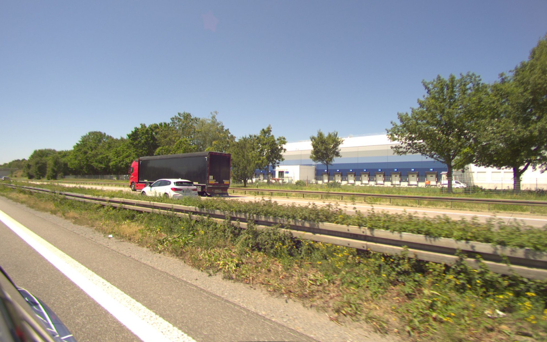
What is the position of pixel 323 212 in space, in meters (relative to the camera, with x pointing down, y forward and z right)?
(2.01, 13.91, 2.65)

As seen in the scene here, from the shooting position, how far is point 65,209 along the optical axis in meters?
10.8

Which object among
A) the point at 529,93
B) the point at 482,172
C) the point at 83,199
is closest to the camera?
the point at 83,199

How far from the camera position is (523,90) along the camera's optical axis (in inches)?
981

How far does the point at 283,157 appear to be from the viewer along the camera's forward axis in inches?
2051

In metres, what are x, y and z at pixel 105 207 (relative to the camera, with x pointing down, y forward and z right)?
(1.23, 9.56, -5.51)

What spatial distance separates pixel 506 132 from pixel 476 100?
187 inches

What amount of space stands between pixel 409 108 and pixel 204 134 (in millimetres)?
46097

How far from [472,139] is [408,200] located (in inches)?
632

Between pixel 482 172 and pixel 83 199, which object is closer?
pixel 83 199

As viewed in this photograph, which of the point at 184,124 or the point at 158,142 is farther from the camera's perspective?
the point at 158,142

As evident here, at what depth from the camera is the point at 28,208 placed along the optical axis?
44.6 ft

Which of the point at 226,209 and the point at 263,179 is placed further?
the point at 263,179

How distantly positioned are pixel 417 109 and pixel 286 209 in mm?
28176

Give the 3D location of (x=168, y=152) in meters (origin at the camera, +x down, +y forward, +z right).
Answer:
(-3.90, 64.34, -22.87)

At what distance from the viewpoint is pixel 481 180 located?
75106mm

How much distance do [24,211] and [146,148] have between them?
68673 millimetres

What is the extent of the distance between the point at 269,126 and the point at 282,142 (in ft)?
12.1

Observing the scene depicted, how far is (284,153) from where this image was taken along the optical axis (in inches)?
2020

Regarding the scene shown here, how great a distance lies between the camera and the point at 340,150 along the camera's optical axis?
146 ft

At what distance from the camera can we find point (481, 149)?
127 ft

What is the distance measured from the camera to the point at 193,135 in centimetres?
7592

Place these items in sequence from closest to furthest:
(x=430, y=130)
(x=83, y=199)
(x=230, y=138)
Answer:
(x=83, y=199), (x=430, y=130), (x=230, y=138)
